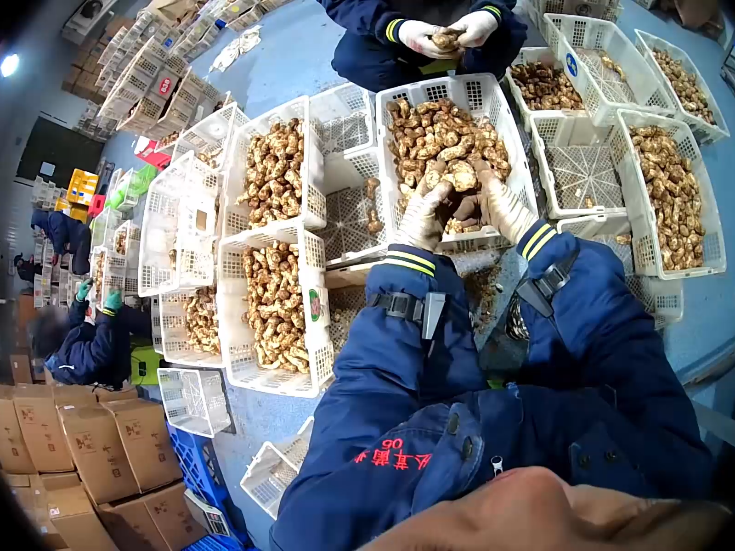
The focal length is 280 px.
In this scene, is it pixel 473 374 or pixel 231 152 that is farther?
pixel 231 152

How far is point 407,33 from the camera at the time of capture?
0.439m

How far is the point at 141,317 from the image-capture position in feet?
4.827

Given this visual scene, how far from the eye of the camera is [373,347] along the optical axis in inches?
14.38

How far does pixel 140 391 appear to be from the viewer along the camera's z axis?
1.628m

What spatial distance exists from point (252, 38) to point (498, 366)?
277.0 cm

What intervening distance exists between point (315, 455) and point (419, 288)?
0.851 feet

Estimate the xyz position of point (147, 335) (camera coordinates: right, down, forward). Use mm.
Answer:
(-1465, 398, 1412)

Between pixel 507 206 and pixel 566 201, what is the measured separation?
635 millimetres

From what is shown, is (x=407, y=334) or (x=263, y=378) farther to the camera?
(x=263, y=378)

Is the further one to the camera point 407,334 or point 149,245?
point 149,245

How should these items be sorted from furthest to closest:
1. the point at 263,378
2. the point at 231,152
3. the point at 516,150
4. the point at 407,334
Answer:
the point at 231,152
the point at 263,378
the point at 516,150
the point at 407,334

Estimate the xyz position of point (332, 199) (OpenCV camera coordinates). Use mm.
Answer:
(-143, -304, 1097)

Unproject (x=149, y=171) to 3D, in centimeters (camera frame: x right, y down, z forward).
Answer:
(-185.5, -86.1, 171.8)

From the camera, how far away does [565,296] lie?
31.3 centimetres

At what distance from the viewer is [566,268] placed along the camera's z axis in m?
0.325

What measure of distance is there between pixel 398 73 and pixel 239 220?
73.1 cm

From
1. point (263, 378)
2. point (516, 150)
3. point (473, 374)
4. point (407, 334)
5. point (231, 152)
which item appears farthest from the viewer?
point (231, 152)

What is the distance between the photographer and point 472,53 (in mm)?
559

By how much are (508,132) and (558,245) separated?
432 millimetres

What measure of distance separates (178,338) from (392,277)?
1.166m

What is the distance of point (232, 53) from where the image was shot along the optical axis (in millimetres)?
1673

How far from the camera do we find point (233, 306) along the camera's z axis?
2.852ft
